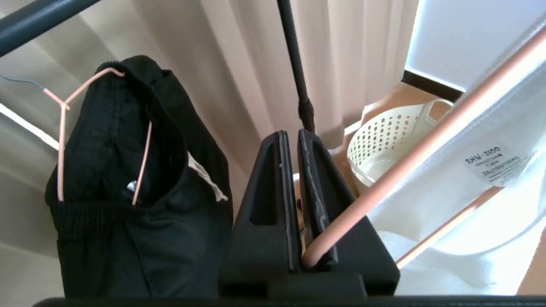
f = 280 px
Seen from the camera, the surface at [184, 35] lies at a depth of 24 inches.
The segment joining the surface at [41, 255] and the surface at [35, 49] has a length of 17 inches.
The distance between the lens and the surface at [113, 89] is 15 inches.
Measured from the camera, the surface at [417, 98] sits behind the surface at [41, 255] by 35 inches.
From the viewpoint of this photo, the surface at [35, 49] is 17 inches away.
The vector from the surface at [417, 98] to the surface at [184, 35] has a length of 52 inches.
